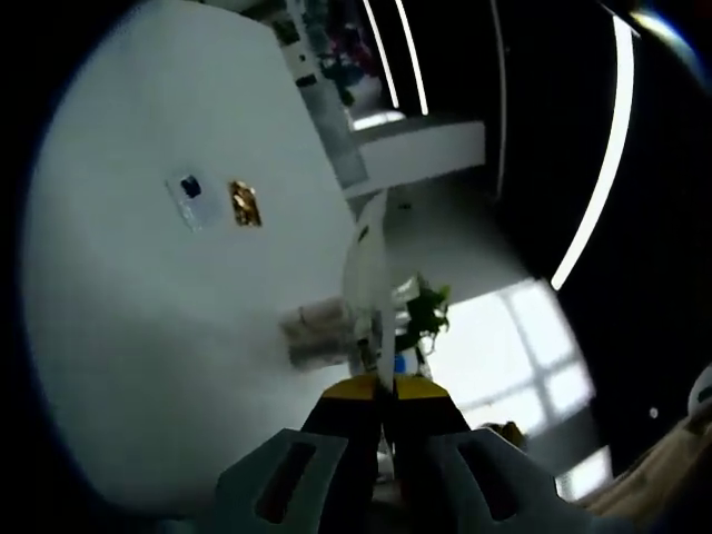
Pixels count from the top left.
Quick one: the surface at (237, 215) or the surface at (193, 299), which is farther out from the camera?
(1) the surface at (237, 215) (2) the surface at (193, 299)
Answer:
(1) the surface at (237, 215)
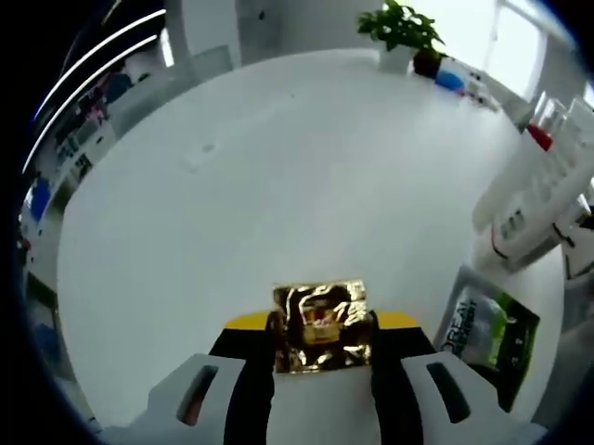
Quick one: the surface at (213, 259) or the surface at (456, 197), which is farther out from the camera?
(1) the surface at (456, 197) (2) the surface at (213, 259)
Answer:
(1) the surface at (456, 197)
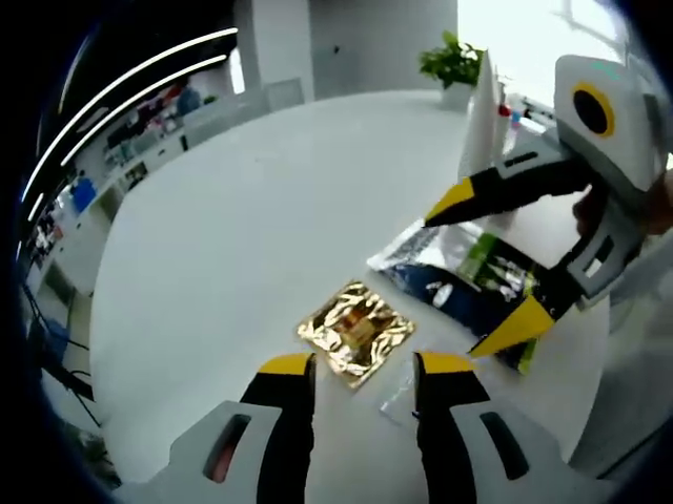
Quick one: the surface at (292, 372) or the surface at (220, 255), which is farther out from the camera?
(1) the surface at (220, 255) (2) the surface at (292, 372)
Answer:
(1) the surface at (220, 255)
